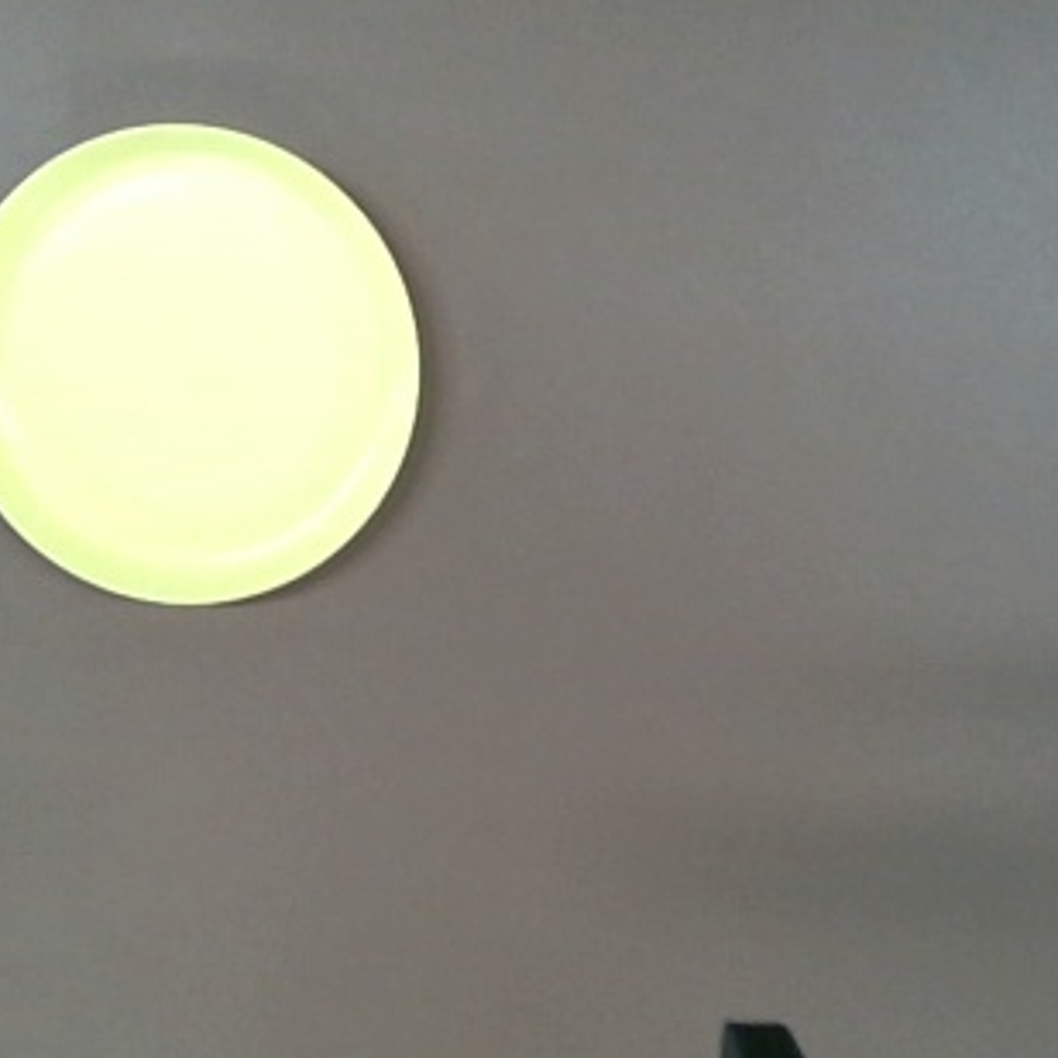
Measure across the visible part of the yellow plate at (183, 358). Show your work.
Physical size ≈ 18.6 cm
Opposite edges: (182, 125), (182, 602)
Size in the image = 602 - 125 = 477 px
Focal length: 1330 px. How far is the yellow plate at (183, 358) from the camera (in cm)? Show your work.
Depth = focal length · physical size / size in the image = 1330 · 18.6 / 477 = 51.9 cm
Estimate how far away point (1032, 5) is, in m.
0.504
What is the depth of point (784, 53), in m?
0.509
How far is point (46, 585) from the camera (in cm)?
55.0
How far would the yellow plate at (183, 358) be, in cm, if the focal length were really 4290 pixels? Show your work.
Depth = focal length · physical size / size in the image = 4290 · 18.6 / 477 = 167.3 cm
